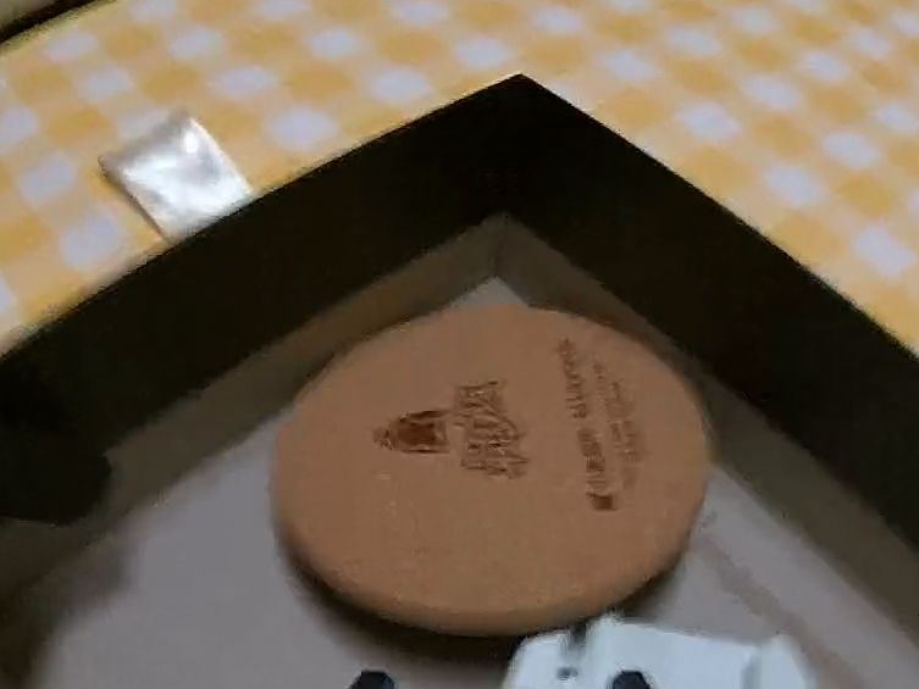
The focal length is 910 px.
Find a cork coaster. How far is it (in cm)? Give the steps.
Pixel: (498, 465)
Edge pixels: (275, 463), (707, 476)
Size in the image = sqrt((707 - 275)**2 + (476 - 463)**2) = 432 px
True size ~ 9.5 cm
Depth = focal length * true size / size in the image = 910 * 9.5 / 432 = 20.0 cm
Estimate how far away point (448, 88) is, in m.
0.30
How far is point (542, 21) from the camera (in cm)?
33.0
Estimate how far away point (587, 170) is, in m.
0.20
